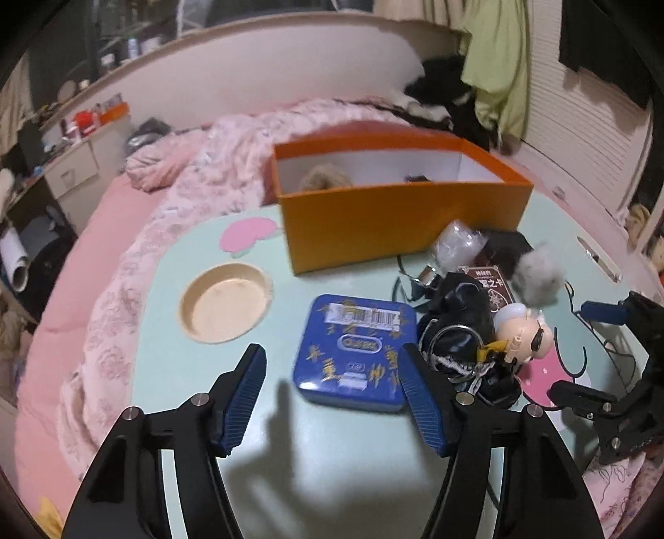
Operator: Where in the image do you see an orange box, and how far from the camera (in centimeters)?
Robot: <398, 219>, 17.5 centimetres
